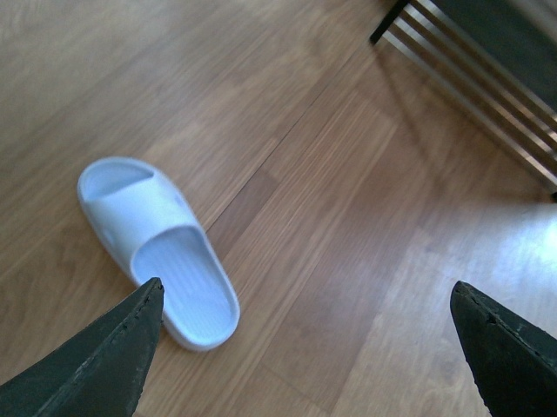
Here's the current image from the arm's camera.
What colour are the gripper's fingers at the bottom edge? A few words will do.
Black
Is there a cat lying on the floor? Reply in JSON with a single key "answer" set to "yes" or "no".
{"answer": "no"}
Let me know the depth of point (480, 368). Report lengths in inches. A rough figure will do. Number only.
3
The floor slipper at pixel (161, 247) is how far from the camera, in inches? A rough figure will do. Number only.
15
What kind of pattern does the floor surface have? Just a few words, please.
Wood-grain planks
